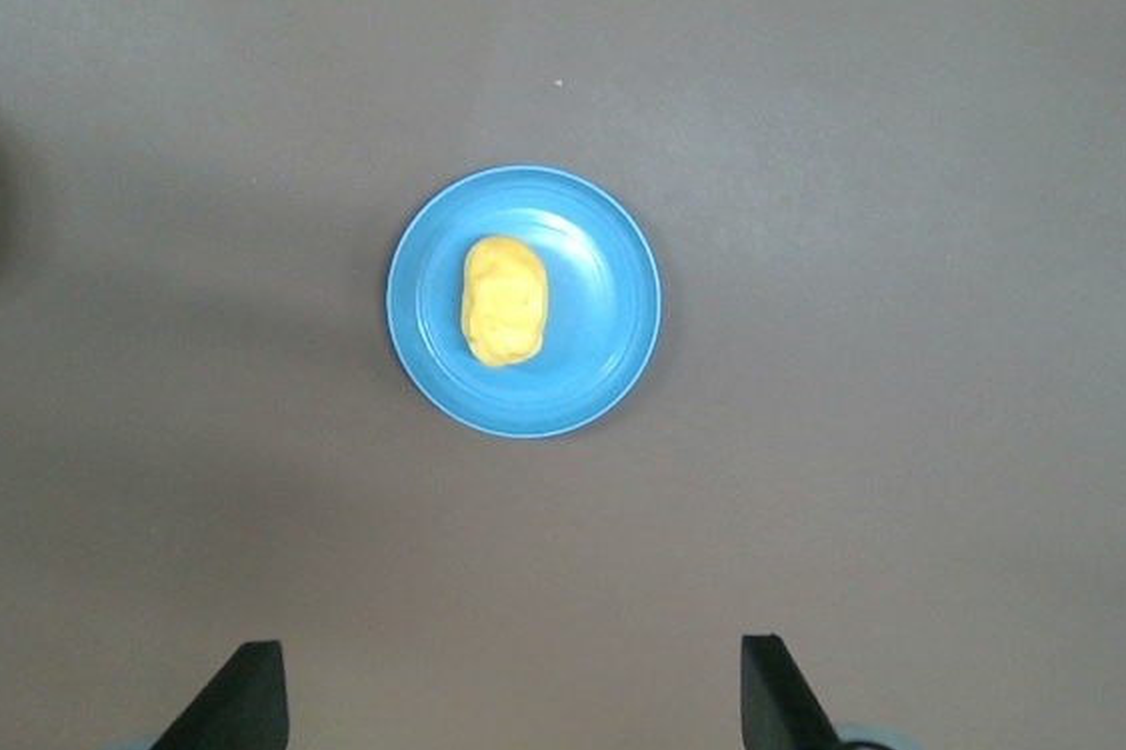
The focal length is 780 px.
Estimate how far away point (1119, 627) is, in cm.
62.6
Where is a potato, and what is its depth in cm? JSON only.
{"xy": [505, 303], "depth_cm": 52.0}
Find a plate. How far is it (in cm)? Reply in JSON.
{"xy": [611, 315], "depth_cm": 56.9}
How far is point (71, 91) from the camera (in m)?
0.549
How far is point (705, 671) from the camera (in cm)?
63.8
